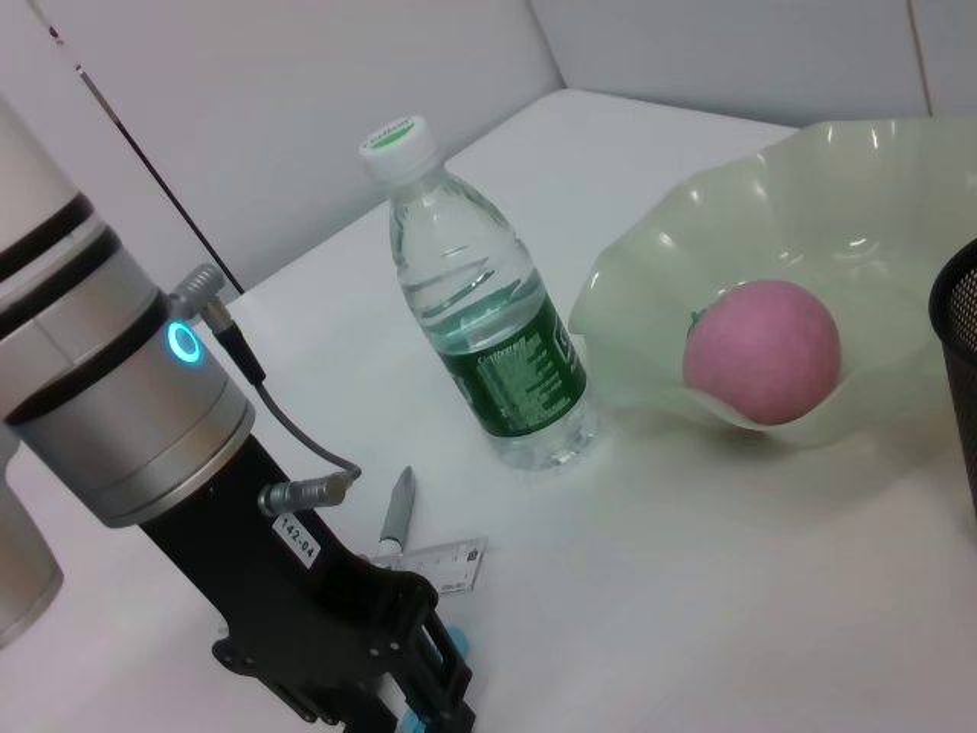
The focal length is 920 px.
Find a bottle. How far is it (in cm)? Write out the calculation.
Pixel: (473, 289)
Edges: (390, 123), (560, 464)
Apparent size = √((560 − 390)² + (464 − 123)²) = 381 px
Physical size ≈ 17.9 cm
Depth = focal length × physical size / apparent size = 920 × 17.9 / 381 = 43.2 cm
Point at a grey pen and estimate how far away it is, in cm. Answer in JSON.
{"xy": [402, 497], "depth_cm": 47.5}
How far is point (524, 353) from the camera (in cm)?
41.4
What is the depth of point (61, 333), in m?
0.26
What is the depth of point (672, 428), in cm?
44.2
